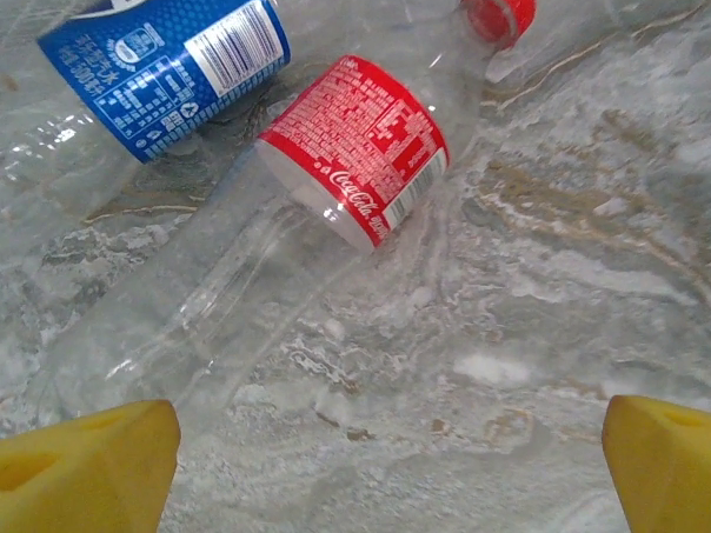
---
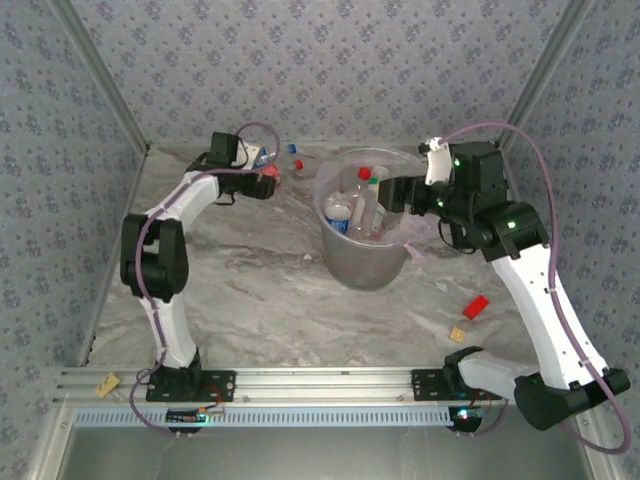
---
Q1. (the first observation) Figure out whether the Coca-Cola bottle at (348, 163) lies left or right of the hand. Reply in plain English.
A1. Left, no doubt.

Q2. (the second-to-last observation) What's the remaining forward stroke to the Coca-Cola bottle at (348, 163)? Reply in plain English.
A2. Roughly 8.2 cm.

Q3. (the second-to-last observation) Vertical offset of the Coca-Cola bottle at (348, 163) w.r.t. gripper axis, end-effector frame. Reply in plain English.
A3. Shift 3.2 cm up to line up.

